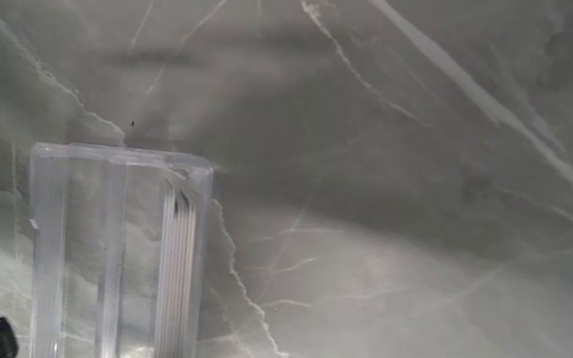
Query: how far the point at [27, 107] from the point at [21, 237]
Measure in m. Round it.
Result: 0.06 meters.
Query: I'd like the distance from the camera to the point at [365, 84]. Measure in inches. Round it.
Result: 6 inches.
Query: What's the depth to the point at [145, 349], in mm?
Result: 164 millimeters.
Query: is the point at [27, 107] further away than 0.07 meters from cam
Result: Yes.
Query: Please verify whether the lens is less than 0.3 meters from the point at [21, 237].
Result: Yes.
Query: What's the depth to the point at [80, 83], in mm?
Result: 168 millimeters.
